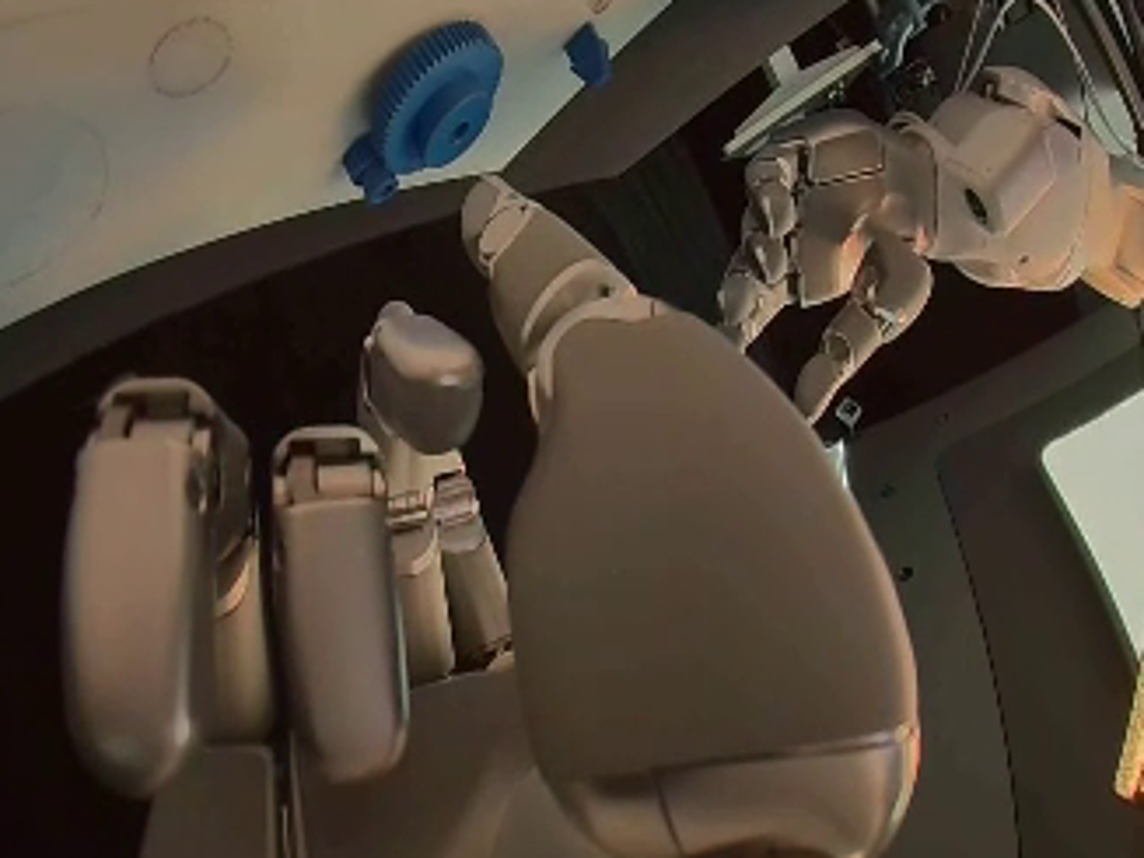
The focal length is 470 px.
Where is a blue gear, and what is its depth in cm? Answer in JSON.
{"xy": [435, 103], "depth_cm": 17.0}
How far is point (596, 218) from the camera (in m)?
1.373
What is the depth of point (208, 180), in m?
0.143
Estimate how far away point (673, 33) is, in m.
0.300
